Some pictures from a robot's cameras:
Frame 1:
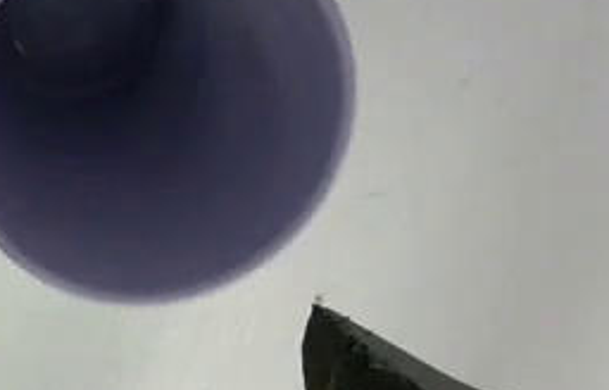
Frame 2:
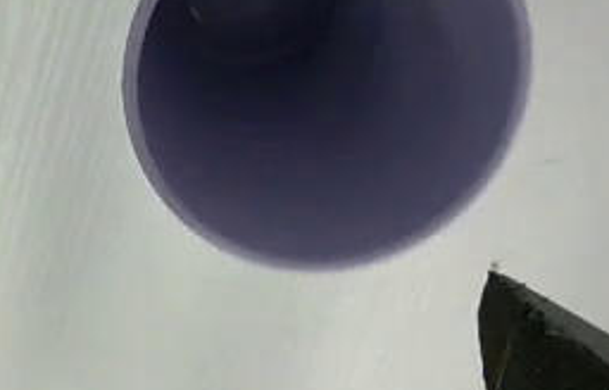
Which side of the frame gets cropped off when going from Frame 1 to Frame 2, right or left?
right
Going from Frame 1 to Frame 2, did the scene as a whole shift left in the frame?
no
